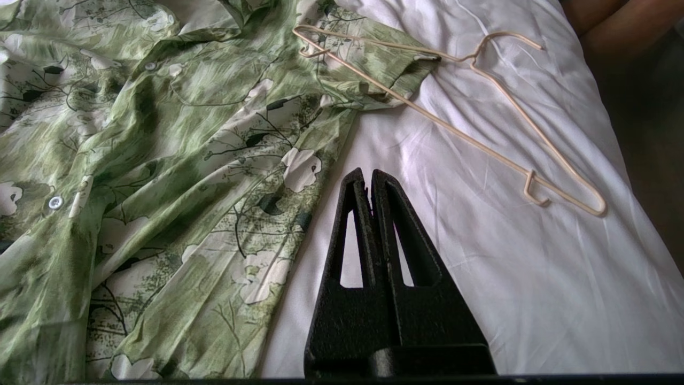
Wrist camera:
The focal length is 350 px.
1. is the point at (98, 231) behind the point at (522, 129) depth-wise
nope
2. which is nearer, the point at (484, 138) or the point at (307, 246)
the point at (307, 246)
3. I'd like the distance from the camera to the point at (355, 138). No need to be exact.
approx. 14 in
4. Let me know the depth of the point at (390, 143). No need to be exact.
approx. 14 in
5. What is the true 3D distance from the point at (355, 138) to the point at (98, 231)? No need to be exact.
approx. 10 in
